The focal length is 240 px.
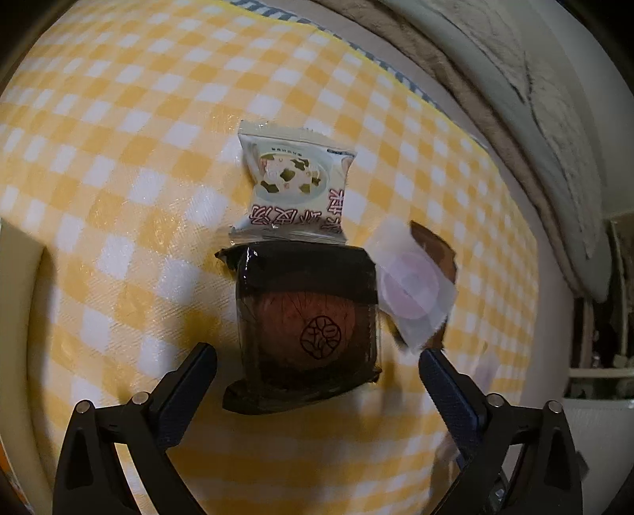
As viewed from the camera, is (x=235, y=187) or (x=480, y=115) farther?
(x=480, y=115)

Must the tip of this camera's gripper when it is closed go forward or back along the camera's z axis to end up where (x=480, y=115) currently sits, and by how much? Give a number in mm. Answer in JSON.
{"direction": "forward", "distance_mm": 129}

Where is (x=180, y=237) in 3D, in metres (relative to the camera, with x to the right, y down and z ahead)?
(-0.048, -0.014, 0.077)

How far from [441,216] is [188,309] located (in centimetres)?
14.3

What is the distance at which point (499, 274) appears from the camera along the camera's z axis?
0.551ft

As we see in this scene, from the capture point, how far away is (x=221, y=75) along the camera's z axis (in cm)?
8.3

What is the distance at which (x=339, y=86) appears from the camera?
11.2 centimetres

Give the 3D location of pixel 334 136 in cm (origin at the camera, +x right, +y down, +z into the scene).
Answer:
(0.9, -6.8, 10.7)

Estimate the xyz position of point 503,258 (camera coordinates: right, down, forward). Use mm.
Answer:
(165, -15, 173)

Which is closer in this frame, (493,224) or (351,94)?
(351,94)

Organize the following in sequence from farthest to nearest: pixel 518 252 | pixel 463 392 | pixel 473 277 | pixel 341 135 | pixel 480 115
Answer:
pixel 480 115 → pixel 518 252 → pixel 473 277 → pixel 341 135 → pixel 463 392

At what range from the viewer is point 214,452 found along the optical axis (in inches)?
2.95

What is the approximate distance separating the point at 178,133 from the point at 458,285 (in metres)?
0.170

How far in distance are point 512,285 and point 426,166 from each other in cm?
14.9

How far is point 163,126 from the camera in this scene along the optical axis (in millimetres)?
73

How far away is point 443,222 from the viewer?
0.135m

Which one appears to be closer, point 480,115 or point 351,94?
point 351,94

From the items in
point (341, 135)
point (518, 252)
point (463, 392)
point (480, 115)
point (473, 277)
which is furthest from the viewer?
point (480, 115)

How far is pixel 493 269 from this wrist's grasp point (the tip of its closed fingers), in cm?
15.3

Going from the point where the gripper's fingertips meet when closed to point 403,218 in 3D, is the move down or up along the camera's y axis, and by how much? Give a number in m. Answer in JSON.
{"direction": "up", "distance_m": 0.065}

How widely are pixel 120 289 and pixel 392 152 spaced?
145 mm

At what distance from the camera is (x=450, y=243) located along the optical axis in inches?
5.38

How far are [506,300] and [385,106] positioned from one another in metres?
0.188

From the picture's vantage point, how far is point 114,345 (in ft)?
0.209

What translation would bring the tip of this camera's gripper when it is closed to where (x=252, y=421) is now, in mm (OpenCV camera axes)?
(-25, 23, -47)

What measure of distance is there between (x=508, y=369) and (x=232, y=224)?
266 millimetres

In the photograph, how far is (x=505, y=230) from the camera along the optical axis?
17.8 cm
